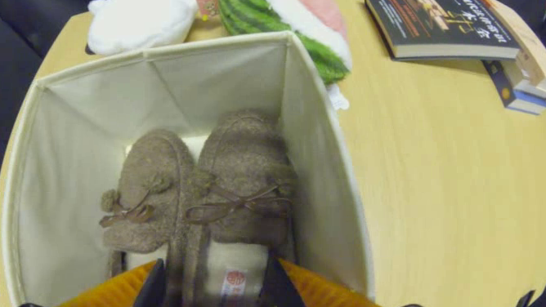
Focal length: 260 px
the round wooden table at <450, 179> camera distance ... 287 mm
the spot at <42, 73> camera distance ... 336 mm
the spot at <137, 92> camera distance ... 174 mm
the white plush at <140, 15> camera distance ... 251 mm
